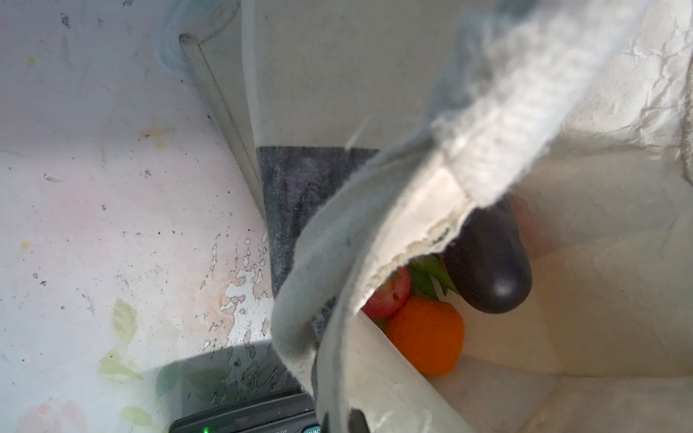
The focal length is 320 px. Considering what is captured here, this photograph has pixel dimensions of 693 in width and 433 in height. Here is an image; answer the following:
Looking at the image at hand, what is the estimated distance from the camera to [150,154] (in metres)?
0.241

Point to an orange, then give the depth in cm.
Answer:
(427, 341), 24.7 cm

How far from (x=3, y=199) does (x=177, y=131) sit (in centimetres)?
11.7

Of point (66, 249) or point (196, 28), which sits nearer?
point (66, 249)

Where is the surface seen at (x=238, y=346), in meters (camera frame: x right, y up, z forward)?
(-0.092, -0.103, 0.262)

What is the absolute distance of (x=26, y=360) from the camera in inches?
8.35

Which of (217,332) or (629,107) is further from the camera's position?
(217,332)

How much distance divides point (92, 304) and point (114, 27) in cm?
18.7

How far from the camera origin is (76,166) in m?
0.225

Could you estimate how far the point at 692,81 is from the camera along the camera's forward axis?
0.596 ft

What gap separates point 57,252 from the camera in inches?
8.66

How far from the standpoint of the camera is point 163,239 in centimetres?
24.4

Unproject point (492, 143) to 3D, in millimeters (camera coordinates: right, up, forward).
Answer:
(24, 11, 54)

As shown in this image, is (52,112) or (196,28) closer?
(52,112)

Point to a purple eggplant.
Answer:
[488,270]

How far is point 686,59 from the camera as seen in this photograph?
17.6 centimetres

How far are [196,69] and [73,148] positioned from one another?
3.98 inches

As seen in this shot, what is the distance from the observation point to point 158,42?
0.244 metres
